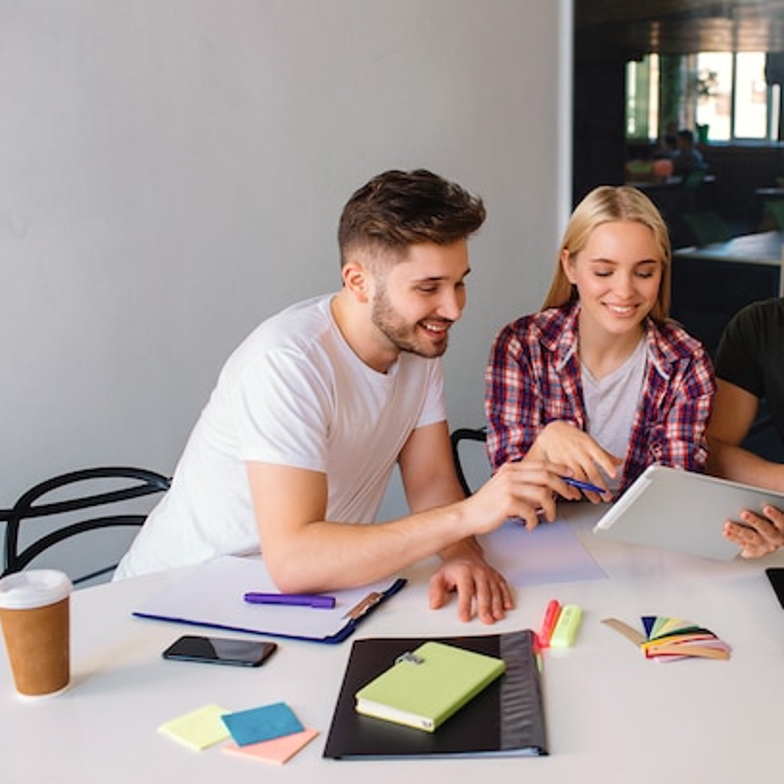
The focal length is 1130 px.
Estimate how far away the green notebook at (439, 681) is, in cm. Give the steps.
Edge pixels: (355, 709), (505, 665)
Actual span ≈ 19.8 cm
Span in pixels = √((505 - 355)² + (709 - 665)²) = 156 px
Depth = focal length · actual span / span in pixels = 1130 · 19.8 / 156 = 143.4 cm
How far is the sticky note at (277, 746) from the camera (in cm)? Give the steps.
Edge pixels: (222, 750), (318, 734)
Actual span ≈ 11.4 cm
Span in pixels = √((318 - 222)² + (750 - 734)²) = 97 px
Depth = focal length · actual span / span in pixels = 1130 · 11.4 / 97 = 132.8 cm
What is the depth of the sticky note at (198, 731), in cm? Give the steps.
Edge pixels: (165, 737), (227, 710)
Actual span ≈ 8.1 cm
Span in pixels = √((227 - 165)² + (737 - 710)²) = 68 px
Depth = focal length · actual span / span in pixels = 1130 · 8.1 / 68 = 134.6 cm
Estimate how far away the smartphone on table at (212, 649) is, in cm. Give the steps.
Edge pixels: (167, 647), (272, 655)
Actual span ≈ 14.5 cm
Span in pixels = √((272 - 167)² + (655 - 647)²) = 105 px
Depth = focal length · actual span / span in pixels = 1130 · 14.5 / 105 = 156.0 cm
